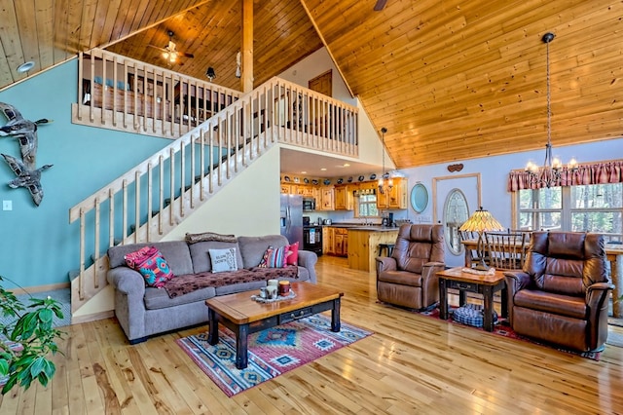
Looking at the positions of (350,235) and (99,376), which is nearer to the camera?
(99,376)

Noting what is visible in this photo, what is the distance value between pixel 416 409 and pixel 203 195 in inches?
143

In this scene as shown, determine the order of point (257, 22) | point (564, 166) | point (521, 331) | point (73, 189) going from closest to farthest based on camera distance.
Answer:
1. point (521, 331)
2. point (73, 189)
3. point (564, 166)
4. point (257, 22)

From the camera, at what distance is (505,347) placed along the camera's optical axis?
9.50 ft

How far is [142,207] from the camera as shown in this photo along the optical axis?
475 centimetres

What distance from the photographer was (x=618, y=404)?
2.04m

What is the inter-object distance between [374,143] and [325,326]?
15.6 ft

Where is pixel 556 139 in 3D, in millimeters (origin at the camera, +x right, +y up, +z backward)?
(4126, 1140, -5160)

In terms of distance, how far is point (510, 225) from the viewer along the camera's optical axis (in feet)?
18.9

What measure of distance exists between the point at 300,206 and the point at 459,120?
13.8 feet

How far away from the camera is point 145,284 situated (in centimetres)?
324

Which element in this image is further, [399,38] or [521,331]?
[399,38]

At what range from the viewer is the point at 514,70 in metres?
4.54

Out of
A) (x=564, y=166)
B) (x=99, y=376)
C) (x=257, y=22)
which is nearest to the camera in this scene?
(x=99, y=376)

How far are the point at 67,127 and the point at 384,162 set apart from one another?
603 centimetres

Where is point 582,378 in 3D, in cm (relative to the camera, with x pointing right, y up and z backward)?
(208, -131, -235)

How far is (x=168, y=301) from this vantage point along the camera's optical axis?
10.3 ft

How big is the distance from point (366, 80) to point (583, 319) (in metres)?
5.01

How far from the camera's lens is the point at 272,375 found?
241 cm

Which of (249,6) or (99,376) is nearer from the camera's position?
(99,376)

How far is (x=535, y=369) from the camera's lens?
249cm

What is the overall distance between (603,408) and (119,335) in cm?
404

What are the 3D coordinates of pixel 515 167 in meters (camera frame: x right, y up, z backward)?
(3.78, 0.75, -5.68)
